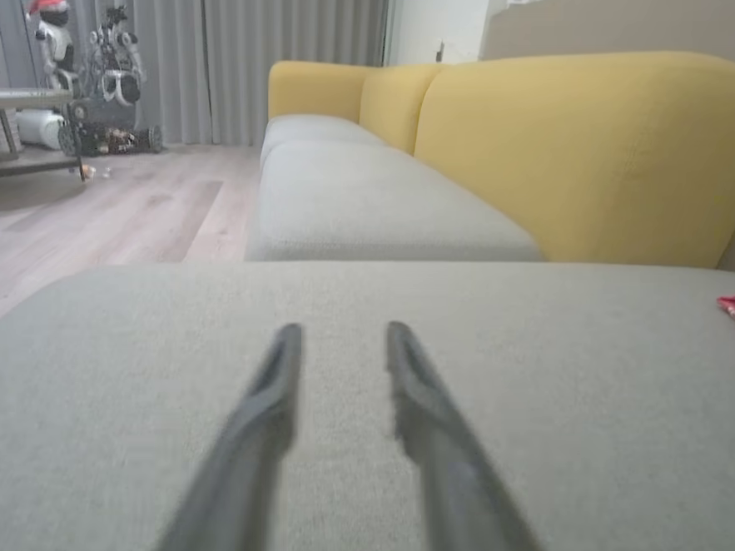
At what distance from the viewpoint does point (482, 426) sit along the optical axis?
0.911 ft

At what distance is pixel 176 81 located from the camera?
3.295 metres

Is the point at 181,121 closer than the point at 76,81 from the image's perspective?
No

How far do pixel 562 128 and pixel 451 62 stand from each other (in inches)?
60.18

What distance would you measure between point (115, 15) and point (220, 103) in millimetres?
923

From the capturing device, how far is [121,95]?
9.503ft

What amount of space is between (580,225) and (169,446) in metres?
0.778

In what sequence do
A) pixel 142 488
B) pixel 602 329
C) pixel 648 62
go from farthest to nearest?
1. pixel 648 62
2. pixel 602 329
3. pixel 142 488

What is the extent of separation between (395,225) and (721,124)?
0.546 meters

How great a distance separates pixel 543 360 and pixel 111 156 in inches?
125.30

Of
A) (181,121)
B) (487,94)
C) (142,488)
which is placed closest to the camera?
(142,488)

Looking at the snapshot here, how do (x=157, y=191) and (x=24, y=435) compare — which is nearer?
(x=24, y=435)

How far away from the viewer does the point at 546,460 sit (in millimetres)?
260

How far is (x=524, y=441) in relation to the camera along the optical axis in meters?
0.271

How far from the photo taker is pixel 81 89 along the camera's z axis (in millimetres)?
2930

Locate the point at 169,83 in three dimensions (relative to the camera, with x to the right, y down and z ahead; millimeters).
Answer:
(-1619, -1573, 3288)

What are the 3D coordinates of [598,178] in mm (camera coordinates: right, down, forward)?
(404, -169, 742)

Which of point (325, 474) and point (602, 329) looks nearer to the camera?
point (325, 474)

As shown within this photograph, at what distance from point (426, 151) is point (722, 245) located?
99.9cm

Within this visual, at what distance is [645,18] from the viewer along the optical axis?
103.8 centimetres

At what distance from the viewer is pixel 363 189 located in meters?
0.900

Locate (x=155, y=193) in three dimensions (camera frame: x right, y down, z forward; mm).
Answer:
(-1083, -421, 2030)

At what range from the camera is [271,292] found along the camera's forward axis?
1.398 ft
